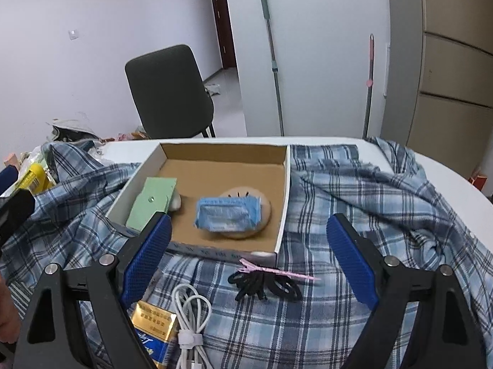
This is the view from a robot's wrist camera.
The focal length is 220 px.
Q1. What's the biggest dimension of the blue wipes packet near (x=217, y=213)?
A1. ~7.5 cm

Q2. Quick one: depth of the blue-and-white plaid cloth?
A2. ~16.0 cm

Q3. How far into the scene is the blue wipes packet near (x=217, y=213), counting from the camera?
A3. ~24.6 cm

